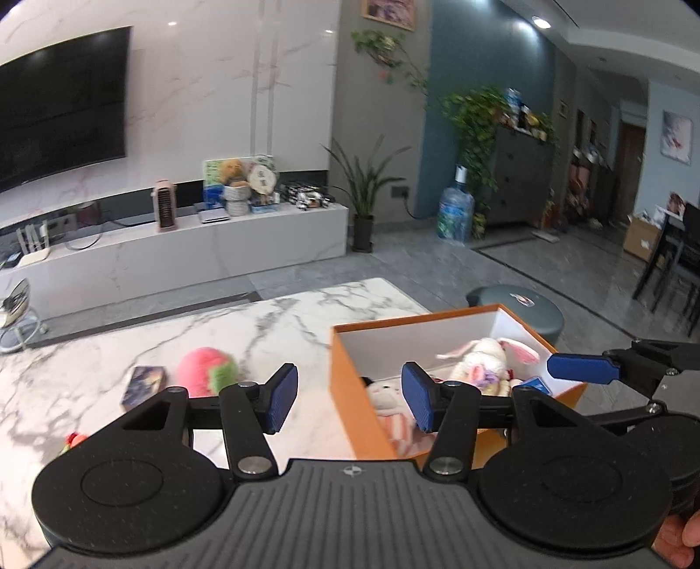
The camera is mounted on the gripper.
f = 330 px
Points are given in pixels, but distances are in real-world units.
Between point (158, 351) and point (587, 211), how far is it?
5.38 m
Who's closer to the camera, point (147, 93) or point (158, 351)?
point (158, 351)
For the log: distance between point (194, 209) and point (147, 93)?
0.73 m
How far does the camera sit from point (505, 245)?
2.44 m
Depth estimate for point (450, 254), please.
2.13 m
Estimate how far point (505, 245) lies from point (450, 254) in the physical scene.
0.68 m
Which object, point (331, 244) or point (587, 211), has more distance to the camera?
point (587, 211)
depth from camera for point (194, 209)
1.63 m
